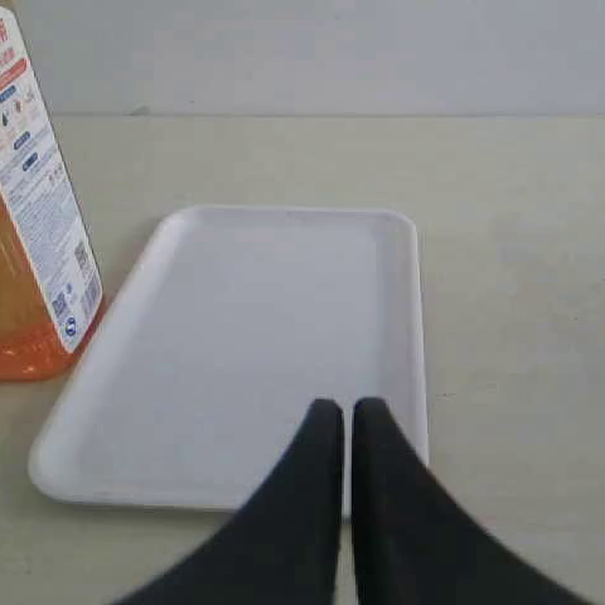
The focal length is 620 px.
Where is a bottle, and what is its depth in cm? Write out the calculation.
Pixel: (25, 277)
Endpoints: (27, 52), (27, 380)
Size in pixels = 380 − 52 = 328 px
Physical size ≈ 17.5 cm
Distance = focal length × physical size / size in pixels = 620 × 17.5 / 328 = 33.1 cm
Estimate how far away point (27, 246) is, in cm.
31.7
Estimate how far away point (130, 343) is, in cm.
37.6
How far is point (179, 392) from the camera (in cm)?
34.5
